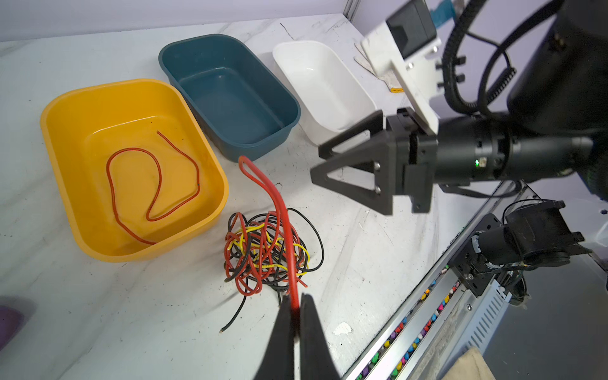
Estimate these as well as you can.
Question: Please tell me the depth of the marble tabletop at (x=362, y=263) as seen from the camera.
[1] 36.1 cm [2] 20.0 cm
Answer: 1

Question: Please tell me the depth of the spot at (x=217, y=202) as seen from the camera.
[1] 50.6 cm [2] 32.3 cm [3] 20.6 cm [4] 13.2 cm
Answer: 2

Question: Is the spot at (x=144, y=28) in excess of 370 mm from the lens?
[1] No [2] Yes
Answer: 2

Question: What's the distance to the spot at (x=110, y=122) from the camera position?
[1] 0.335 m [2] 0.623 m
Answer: 1

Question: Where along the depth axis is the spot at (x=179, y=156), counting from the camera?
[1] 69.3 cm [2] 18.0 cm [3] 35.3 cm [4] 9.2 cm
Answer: 3

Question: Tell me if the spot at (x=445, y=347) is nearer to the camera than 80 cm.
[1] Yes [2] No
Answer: 1

